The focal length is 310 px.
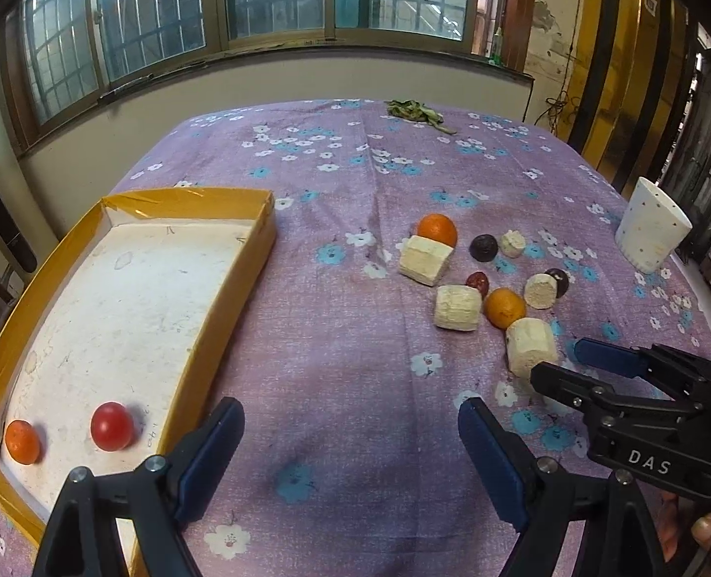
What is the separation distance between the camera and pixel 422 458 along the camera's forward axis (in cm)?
14.6

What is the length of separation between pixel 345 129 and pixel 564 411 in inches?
18.77

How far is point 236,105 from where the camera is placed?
1042 mm

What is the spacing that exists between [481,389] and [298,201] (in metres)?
0.241

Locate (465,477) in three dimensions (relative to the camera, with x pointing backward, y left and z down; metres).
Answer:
(-0.137, -0.062, 0.103)

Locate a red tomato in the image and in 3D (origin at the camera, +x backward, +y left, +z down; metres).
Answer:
(112, 426), at (-0.121, 0.143, 0.077)

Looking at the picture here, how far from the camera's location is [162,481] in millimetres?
56

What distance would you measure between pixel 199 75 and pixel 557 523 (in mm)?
1449

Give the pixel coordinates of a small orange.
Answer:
[22,441]

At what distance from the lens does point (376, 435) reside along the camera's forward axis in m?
0.155

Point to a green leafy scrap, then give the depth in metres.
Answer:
(414, 110), 0.491 metres

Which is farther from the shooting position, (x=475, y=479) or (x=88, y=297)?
(x=88, y=297)

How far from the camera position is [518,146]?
47.8cm

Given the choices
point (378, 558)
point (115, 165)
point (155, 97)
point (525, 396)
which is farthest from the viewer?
point (115, 165)

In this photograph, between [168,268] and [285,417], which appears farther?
[168,268]

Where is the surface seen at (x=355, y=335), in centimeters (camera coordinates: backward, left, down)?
(-19.9, 0.0, 3.1)

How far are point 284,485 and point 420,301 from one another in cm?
15.2

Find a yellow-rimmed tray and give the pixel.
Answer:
[236, 292]

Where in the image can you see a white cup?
(652, 234)

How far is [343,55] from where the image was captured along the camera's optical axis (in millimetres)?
943

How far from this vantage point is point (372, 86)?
41.45 inches

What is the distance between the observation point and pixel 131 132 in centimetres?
99.1
